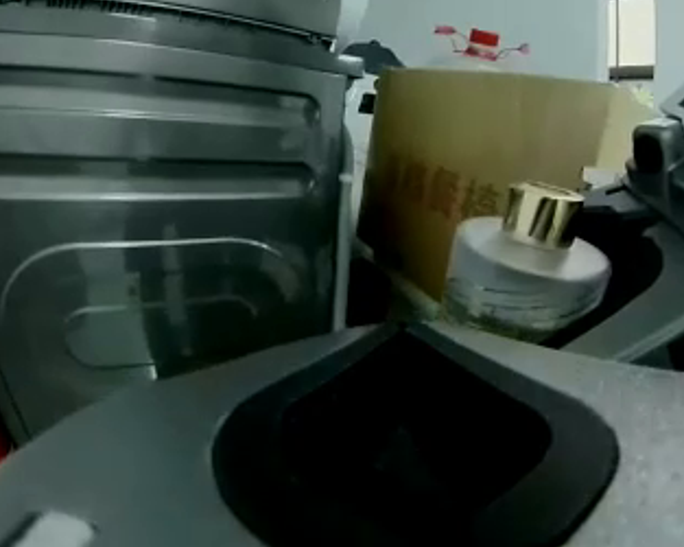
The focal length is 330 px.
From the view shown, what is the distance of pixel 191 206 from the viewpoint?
39.0 centimetres

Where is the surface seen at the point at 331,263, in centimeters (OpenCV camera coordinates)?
(-1.7, -1.5, 52.4)

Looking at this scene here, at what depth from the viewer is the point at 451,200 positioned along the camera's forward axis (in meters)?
0.569

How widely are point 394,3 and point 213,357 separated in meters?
1.780

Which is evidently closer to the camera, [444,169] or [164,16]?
[164,16]

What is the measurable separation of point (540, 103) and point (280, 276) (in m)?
0.458

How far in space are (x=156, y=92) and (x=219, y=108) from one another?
75 mm

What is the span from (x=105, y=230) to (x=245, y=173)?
179mm

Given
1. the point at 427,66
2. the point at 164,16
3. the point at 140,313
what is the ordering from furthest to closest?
the point at 427,66 > the point at 140,313 > the point at 164,16

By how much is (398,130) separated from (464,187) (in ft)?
0.768

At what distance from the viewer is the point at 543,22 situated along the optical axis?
72.1cm

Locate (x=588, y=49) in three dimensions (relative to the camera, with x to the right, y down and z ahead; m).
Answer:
(0.719, -0.620, 0.633)

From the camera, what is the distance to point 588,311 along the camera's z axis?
104 mm

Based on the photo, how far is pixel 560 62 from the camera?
2.379ft

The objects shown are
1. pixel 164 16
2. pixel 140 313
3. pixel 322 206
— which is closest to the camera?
pixel 164 16

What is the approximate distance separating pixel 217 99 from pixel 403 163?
1.428ft

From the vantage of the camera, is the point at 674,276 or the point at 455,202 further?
the point at 455,202

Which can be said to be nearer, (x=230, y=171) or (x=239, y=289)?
(x=230, y=171)

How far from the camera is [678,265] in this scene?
85 mm

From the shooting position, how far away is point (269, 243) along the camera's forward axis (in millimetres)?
460

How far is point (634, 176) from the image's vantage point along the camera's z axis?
12.3 centimetres

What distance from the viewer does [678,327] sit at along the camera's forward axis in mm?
73

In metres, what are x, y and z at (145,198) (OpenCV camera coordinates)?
(-0.230, -0.074, 0.362)
